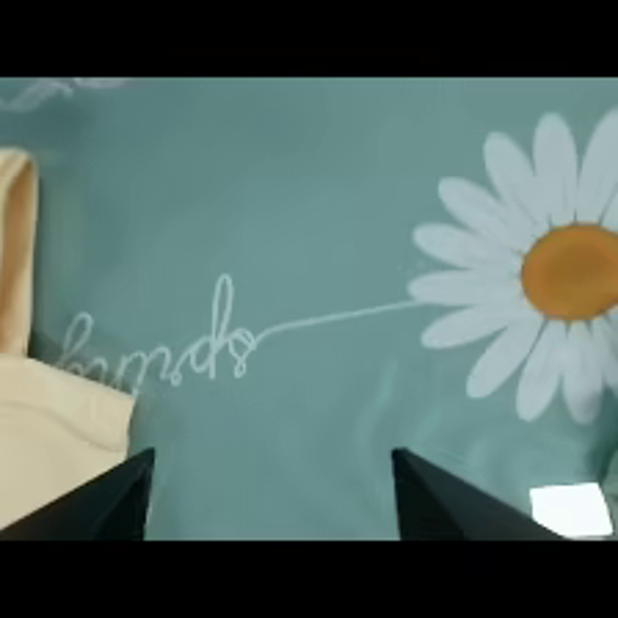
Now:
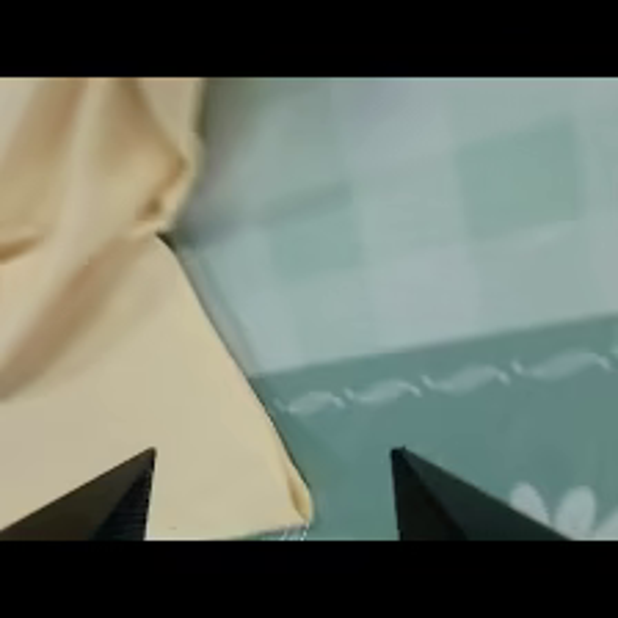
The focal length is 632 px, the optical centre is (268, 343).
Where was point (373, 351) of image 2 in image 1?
out of view
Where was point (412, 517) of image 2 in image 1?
on the gripper
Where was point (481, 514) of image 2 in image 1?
on the gripper
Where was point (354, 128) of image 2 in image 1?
out of view
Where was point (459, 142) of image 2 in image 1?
out of view
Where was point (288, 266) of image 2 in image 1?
out of view
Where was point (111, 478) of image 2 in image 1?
on the gripper
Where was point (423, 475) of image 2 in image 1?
on the gripper
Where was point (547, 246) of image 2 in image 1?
out of view
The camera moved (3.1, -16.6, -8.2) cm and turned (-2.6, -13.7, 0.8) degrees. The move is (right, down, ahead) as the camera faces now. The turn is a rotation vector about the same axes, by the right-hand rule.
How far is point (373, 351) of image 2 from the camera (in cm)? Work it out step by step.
In image 1: out of view, so can't triangulate
Depth by eye ≈ 29.2 cm
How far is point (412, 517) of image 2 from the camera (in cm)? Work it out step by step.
In image 1: it moves with the camera, so can't triangulate
Depth by eye ≈ 17.6 cm
